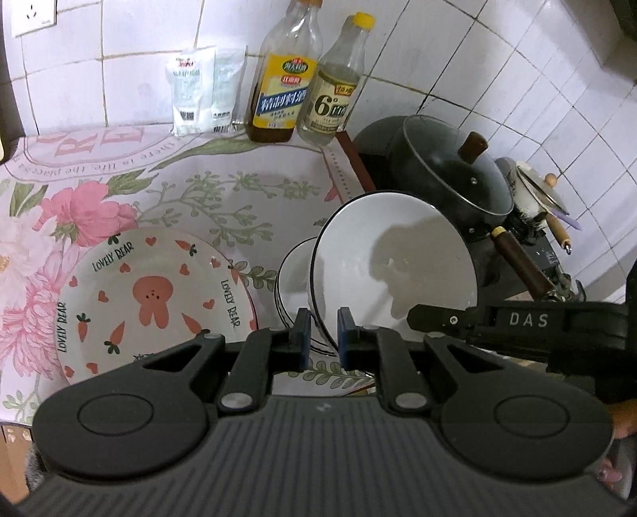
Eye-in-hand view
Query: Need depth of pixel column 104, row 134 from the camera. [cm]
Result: roughly 36 centimeters
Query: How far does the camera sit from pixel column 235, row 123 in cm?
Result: roughly 45 centimeters
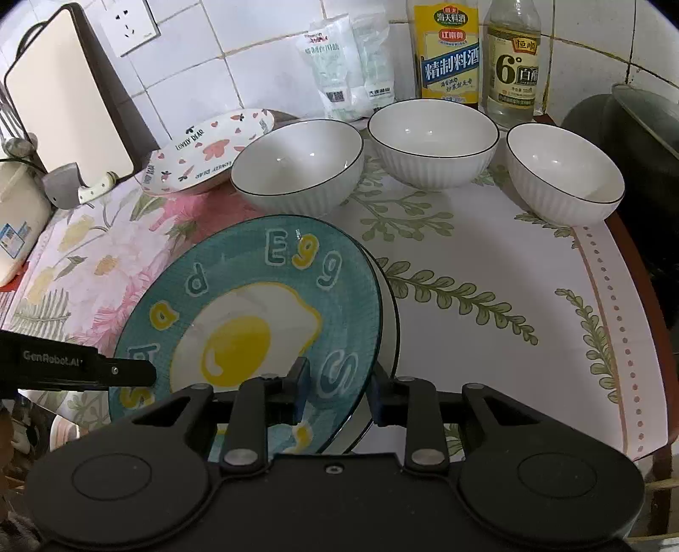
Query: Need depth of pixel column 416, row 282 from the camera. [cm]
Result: roughly 22 centimeters
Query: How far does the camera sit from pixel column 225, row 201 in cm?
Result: roughly 33 centimeters
